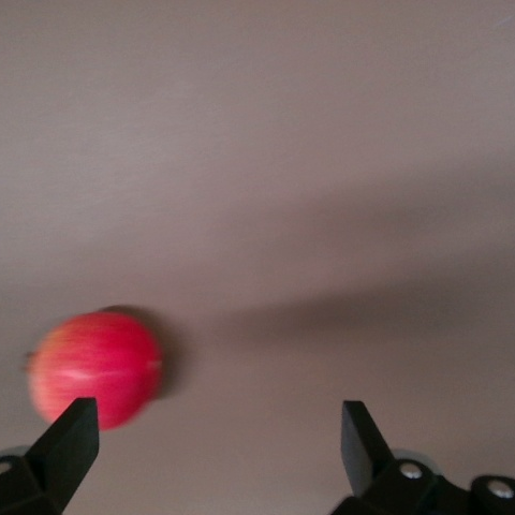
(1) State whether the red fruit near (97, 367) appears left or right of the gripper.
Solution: left
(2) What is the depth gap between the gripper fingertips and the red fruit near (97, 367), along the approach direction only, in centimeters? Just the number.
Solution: 8.4
